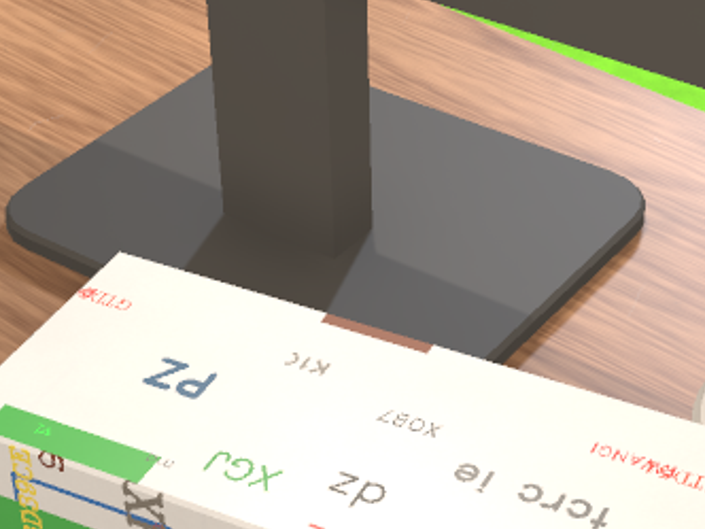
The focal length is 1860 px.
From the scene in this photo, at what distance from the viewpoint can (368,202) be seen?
0.720m

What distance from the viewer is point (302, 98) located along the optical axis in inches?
26.74

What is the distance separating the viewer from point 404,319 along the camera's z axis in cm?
68.1

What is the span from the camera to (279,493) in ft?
1.030
